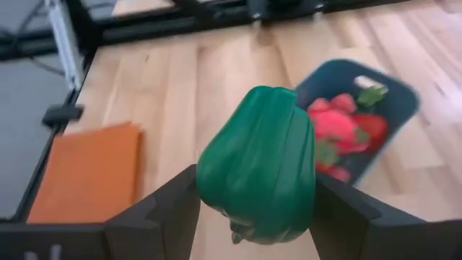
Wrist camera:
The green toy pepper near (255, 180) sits 0.07 meters from the camera.
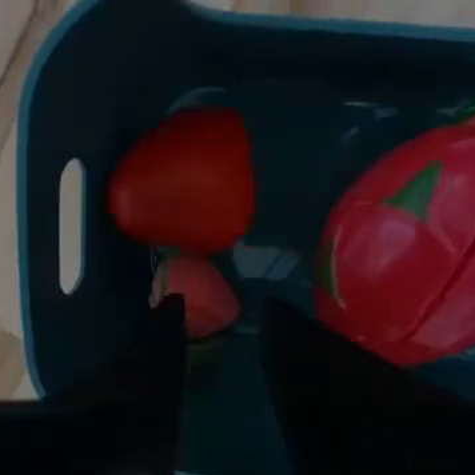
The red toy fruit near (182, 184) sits 0.11 meters from the camera.
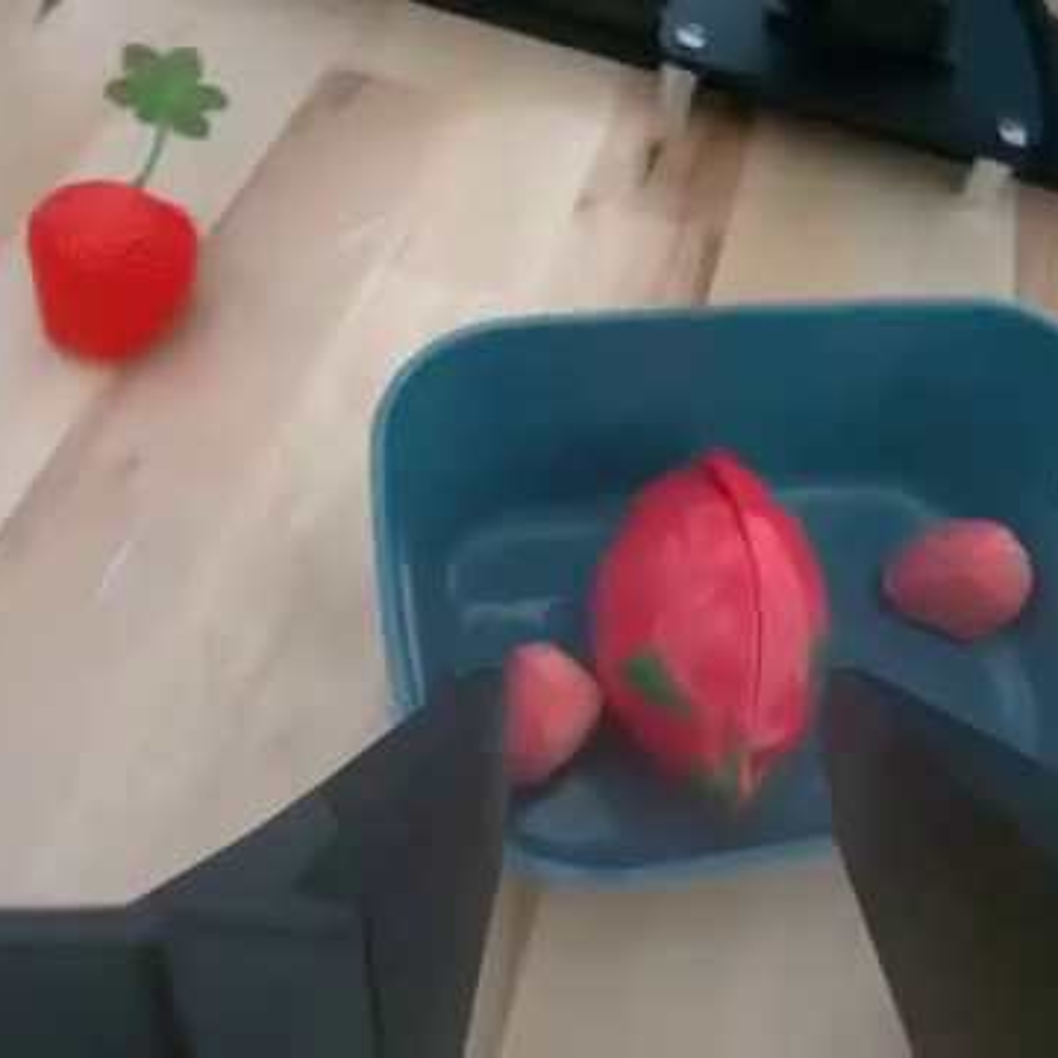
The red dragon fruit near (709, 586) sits 0.18 meters from the camera.
